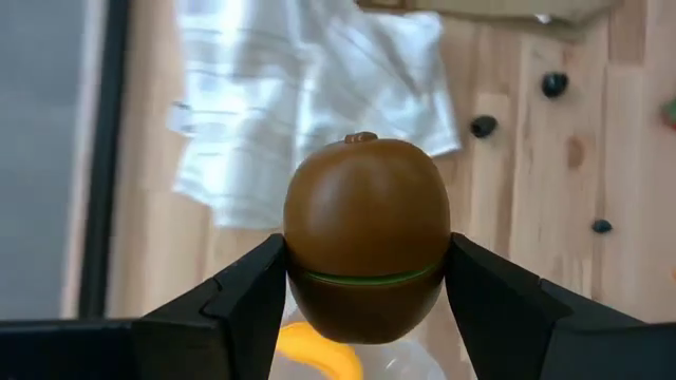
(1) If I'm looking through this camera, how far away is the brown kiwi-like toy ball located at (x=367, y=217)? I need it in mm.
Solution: 86
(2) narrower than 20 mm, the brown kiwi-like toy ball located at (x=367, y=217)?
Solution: no
